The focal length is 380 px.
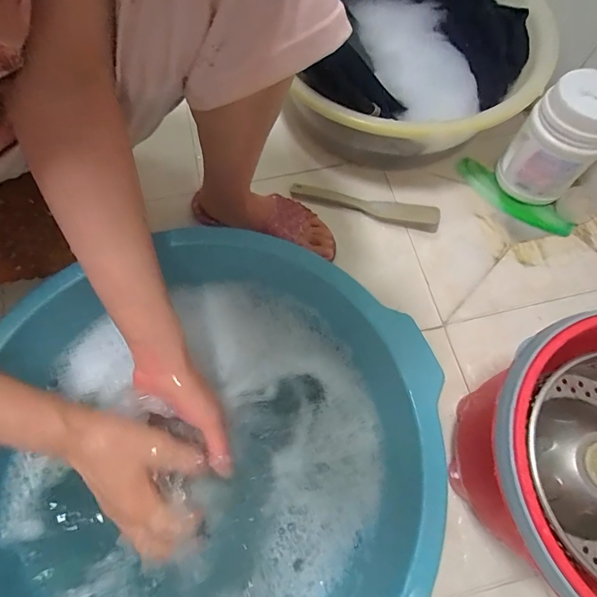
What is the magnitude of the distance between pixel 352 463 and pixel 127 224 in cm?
29.6

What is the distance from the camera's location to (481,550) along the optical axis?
435mm

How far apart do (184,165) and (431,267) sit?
430mm

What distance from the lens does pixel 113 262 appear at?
303 mm

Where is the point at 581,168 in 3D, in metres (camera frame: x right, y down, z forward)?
(0.410, -0.188, 0.554)

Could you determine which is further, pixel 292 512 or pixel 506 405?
pixel 292 512

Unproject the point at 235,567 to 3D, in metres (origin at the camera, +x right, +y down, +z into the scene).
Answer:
(-0.053, 0.227, 0.323)

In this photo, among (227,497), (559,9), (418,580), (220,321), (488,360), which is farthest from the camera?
(559,9)

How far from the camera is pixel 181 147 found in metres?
0.634

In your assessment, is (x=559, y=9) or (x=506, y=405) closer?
(x=506, y=405)

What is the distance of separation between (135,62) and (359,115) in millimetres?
317

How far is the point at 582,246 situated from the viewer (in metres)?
0.584

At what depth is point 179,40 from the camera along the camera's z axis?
9.88 inches

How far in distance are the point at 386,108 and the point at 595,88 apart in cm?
25.3

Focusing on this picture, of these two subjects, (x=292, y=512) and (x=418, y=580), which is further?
(x=292, y=512)

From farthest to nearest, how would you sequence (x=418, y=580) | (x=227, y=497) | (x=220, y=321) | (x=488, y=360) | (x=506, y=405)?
1. (x=488, y=360)
2. (x=220, y=321)
3. (x=227, y=497)
4. (x=506, y=405)
5. (x=418, y=580)

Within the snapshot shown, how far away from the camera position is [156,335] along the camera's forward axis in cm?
31.7

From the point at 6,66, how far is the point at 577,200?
726mm

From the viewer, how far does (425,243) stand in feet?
1.948

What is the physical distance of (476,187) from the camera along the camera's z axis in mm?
625

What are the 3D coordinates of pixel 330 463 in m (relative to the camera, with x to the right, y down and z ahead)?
(0.031, 0.160, 0.371)

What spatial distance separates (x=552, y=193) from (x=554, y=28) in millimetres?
226

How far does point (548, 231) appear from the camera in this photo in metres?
0.596
